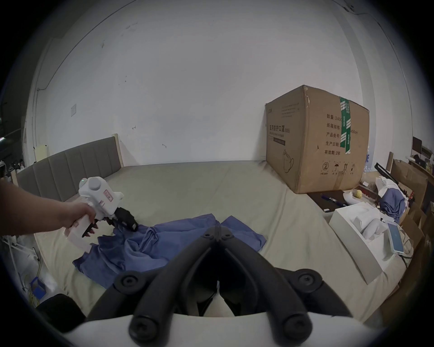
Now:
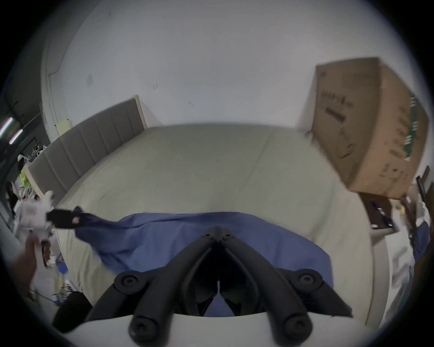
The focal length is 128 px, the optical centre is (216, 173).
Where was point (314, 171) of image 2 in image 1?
[265, 185]
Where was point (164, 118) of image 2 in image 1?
[140, 157]
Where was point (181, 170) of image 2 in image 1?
[161, 195]
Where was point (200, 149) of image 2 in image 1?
[175, 181]
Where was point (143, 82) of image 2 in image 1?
[123, 122]
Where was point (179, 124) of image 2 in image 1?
[153, 163]
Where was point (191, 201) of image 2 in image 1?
[172, 212]
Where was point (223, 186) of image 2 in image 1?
[195, 202]
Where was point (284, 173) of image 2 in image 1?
[240, 190]
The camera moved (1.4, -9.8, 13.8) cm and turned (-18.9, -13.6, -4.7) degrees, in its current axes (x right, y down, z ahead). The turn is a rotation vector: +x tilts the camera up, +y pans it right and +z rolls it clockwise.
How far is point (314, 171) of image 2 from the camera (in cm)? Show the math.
Same point in image 1: (265, 185)
Lens distortion: too large to triangulate
Depth by eye ~ 39.9 cm
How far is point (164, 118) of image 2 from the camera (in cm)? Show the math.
Same point in image 1: (140, 157)
Lens distortion: too large to triangulate
Depth by eye ~ 104.9 cm
